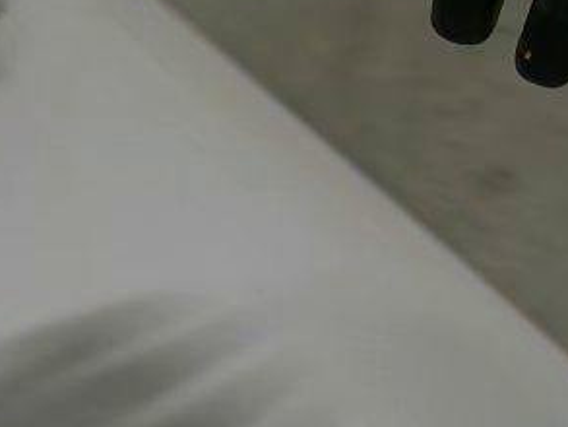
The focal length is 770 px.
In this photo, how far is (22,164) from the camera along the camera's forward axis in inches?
12.30

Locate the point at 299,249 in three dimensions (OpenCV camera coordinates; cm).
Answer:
(0.8, 2.0, 43.3)

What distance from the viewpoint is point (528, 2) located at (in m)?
0.64

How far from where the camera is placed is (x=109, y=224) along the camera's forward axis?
0.32m

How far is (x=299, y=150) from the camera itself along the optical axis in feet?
2.02

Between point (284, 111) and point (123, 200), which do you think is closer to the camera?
point (123, 200)

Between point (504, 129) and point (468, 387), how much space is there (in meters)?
0.29

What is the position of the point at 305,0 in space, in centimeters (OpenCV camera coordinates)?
(1.9, -19.4, 71.5)

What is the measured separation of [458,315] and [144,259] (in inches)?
11.02

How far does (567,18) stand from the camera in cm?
12.4

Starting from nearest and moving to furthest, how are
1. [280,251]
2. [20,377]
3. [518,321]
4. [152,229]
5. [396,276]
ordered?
[20,377] → [152,229] → [280,251] → [396,276] → [518,321]

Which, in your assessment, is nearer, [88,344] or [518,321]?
[88,344]

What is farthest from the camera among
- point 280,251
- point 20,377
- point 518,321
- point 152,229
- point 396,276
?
point 518,321

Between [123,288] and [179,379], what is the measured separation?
0.04 m

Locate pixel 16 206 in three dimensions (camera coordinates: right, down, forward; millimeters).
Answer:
(-101, -3, 284)

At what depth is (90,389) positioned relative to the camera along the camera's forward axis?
0.23 m

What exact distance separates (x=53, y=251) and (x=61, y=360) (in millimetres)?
56

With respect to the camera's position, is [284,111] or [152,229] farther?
[284,111]

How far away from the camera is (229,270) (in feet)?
1.16

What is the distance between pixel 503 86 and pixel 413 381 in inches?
13.64

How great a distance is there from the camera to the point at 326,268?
434mm

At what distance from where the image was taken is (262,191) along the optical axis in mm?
473

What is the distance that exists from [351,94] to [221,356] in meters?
0.45
